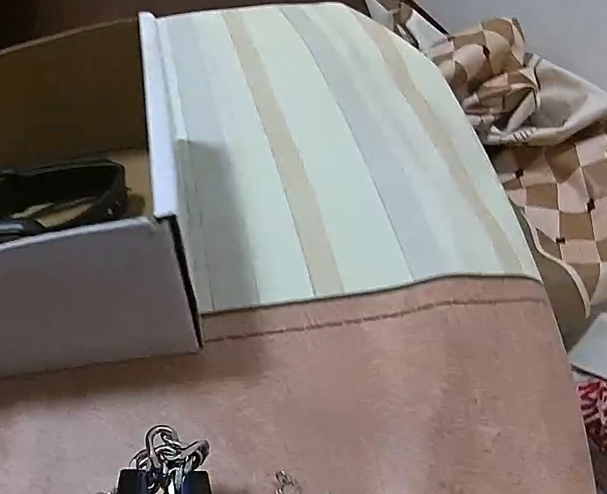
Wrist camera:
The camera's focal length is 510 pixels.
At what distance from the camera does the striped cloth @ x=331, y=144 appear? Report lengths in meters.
roughly 0.239 m
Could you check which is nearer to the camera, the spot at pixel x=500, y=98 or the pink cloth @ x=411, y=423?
the pink cloth @ x=411, y=423
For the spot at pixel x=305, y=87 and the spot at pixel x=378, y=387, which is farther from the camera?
the spot at pixel x=305, y=87
